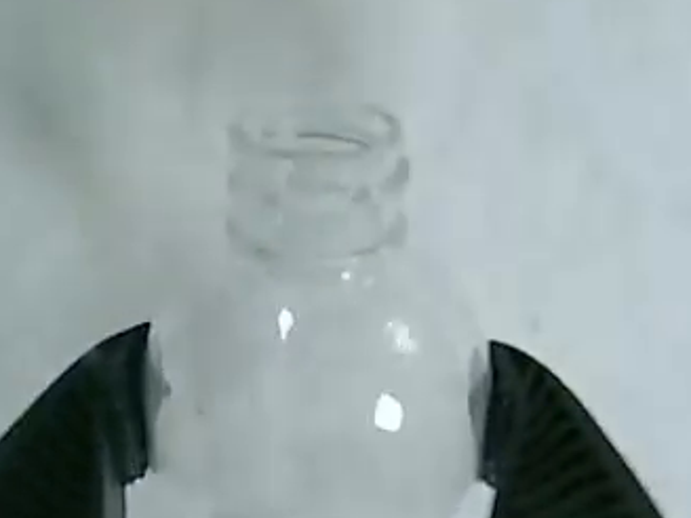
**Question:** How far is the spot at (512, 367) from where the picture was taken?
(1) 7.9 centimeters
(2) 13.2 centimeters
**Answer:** (2)

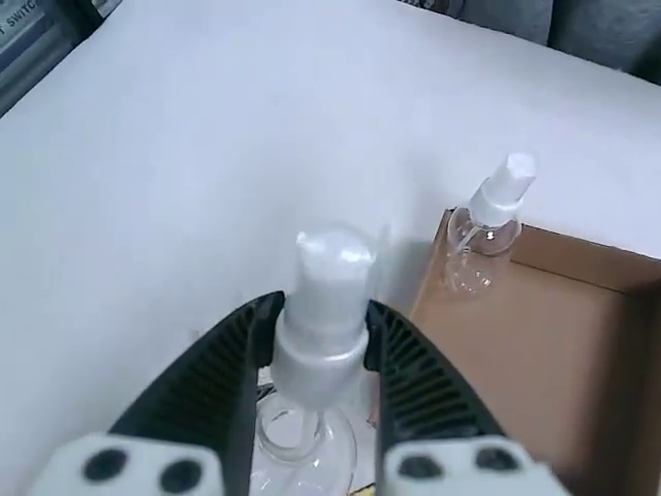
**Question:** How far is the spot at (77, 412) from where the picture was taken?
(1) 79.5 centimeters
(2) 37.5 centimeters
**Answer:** (2)

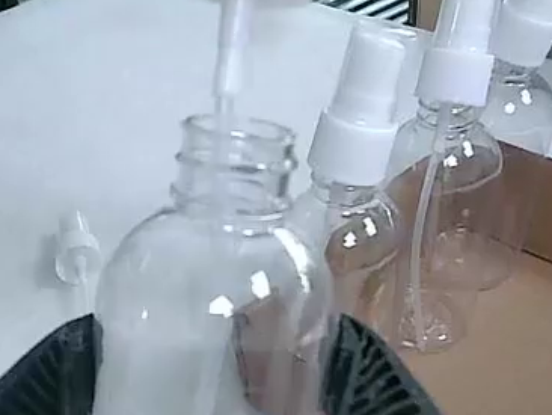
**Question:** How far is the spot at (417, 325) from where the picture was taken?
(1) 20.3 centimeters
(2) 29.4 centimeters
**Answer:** (2)

